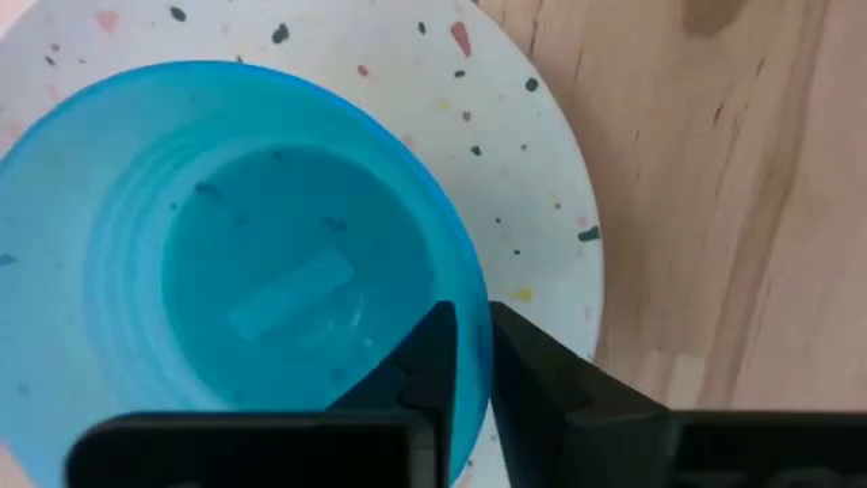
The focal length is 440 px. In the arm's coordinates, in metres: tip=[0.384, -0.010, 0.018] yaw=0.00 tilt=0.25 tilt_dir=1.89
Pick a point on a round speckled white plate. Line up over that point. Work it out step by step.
Round speckled white plate: pixel (515, 176)
Where the gripper would land: (477, 311)
Gap right in the picture ≈ 0.010 m
Gap up in the picture ≈ 0.037 m
Picture right, in the arm's axes = (cos(yaw), sin(yaw)) = (cos(0.00), sin(0.00)) = (1.000, 0.000)
Picture up, in the arm's axes = (-sin(yaw), cos(yaw)) = (0.000, 1.000)
Move = gap right × picture right + gap up × picture up = 0.010 × (1.000, 0.000) + 0.037 × (0.000, 1.000) = (0.010, 0.037) m
New position = tip + move = (0.384, -0.010) + (0.010, 0.037) = (0.394, 0.027) m
Length of the move = √(0.010² + 0.037²) = 0.038 m
Lined up before the move (within 0.02 m)? 0.038 ≥ 0.02, so no
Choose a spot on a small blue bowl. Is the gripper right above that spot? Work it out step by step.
Small blue bowl: pixel (244, 271)
Where the gripper would land: (477, 311)
Gap right in the picture ≈ -0.072 m
Gap up in the picture ≈ 0.009 m
Picture right, in the arm's axes = (cos(yaw), sin(yaw)) = (cos(0.00), sin(0.00)) = (1.000, 0.000)
Picture up, in the arm's axes = (-sin(yaw), cos(yaw)) = (0.000, 1.000)
Move = gap right × picture right + gap up × picture up = -0.072 × (1.000, 0.000) + 0.009 × (0.000, 1.000) = (-0.072, 0.009) m
New position = tip + move = (0.384, -0.010) + (-0.072, 0.009) = (0.312, -0.001) m
Length of the move = √((-0.072)² + 0.009²) = 0.073 m
Lined up (within 0.02 m)? 0.073 ≥ 0.02, so no
